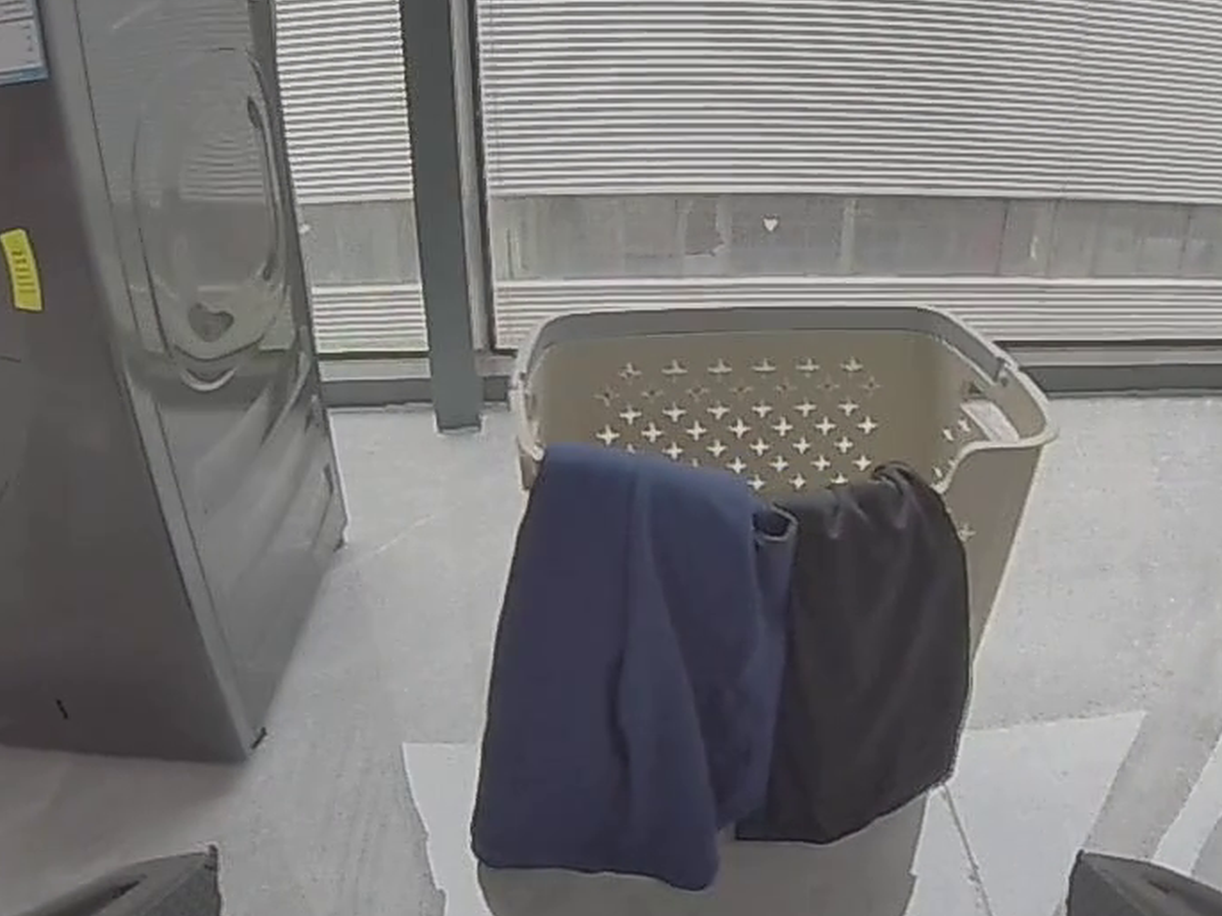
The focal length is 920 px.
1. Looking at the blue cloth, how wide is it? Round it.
0.19 m.
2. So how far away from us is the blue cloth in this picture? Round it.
0.58 m.
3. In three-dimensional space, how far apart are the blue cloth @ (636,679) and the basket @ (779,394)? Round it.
0.34 m.
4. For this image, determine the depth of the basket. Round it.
0.83 m.
